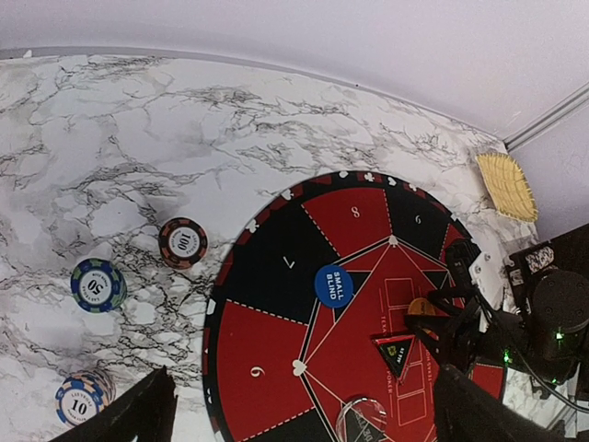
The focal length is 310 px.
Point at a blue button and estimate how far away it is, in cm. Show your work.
Location: (334, 285)
Edge pixels: (334, 265), (334, 308)
Span in pixels = 308 - 265 = 43 px
True span ≈ 4.8 cm
Depth = focal length · true span / span in pixels = 310 · 4.8 / 43 = 34.6 cm
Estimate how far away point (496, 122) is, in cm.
65.6
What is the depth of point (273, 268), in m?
0.319
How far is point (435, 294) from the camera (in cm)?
37.4
